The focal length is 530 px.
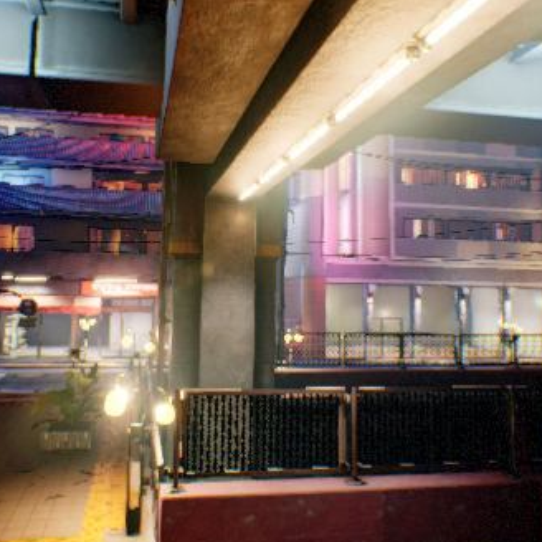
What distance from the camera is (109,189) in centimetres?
2987

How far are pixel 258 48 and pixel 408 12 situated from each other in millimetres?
2575

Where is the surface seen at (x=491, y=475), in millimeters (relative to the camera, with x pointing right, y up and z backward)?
(3200, -2962, -8312)

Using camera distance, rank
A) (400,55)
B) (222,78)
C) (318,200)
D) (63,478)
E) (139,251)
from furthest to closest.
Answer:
(318,200), (139,251), (63,478), (222,78), (400,55)

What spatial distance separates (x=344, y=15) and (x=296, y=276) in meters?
26.5

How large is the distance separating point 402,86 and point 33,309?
12481mm

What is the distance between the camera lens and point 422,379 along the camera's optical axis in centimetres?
1968

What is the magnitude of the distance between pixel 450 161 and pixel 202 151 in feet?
77.0

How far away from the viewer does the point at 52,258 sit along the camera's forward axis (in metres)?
25.5

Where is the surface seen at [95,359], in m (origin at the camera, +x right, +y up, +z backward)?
(-9.14, -4.45, -26.87)

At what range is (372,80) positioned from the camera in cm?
648

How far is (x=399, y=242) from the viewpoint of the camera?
3099 cm

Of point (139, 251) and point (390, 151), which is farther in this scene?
point (390, 151)

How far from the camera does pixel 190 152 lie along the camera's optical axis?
12.4 m

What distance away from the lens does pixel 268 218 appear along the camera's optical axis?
1577 cm

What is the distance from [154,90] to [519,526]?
32.1 feet

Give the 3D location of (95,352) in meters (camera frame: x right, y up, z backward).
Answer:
(-10.06, -4.53, -29.58)

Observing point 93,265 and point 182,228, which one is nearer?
point 182,228

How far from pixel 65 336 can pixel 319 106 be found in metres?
29.1

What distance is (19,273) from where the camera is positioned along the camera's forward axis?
82.4ft

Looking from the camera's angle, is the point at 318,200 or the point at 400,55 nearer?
the point at 400,55

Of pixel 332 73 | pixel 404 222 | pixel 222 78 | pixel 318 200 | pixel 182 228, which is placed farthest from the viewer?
pixel 404 222

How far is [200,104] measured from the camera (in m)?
9.10
